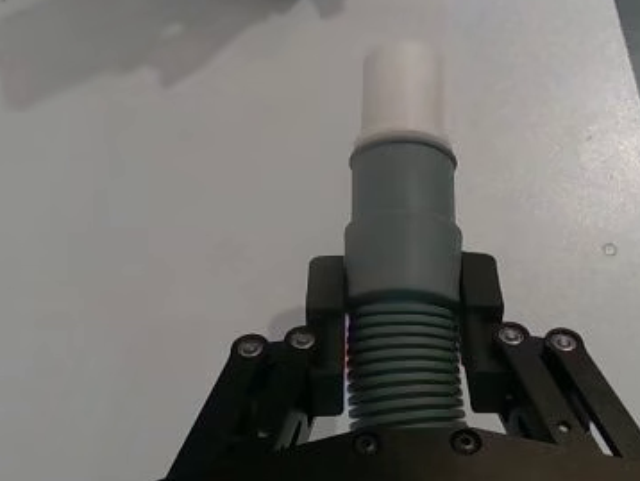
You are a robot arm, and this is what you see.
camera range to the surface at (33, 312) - 25.1 cm
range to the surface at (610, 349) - 23.2 cm
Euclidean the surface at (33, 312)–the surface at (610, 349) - 19.7 cm
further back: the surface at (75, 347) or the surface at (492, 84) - the surface at (492, 84)
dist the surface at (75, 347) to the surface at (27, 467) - 3.9 cm
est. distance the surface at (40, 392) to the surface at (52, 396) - 0.4 cm
